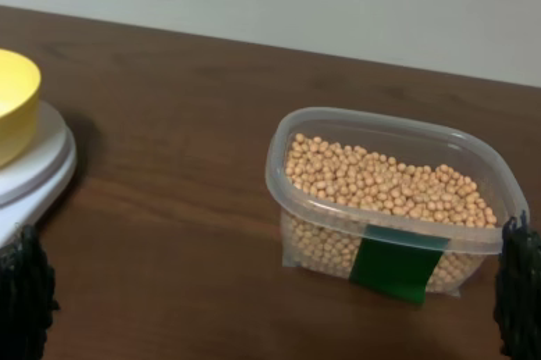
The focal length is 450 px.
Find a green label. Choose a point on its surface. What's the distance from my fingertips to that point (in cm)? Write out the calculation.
Where the fingertips would meet: pixel (264, 280), depth: about 9.5 cm
Green label: pixel (395, 267), depth: about 26.5 cm
Forward = object depth - fingertip depth = 26.5 - 9.5 = 17.0 cm
Right of the fingertips: about 7.7 cm
Down from the fingertips: about 5.5 cm
Total distance = sqrt(forward^2 + right^2 + down^2) = sqrt(17.0^2 + 7.7^2 + 5.5^2) = 19.5 cm
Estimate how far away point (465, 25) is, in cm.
56.4
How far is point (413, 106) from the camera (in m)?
0.494
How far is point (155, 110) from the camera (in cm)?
44.7
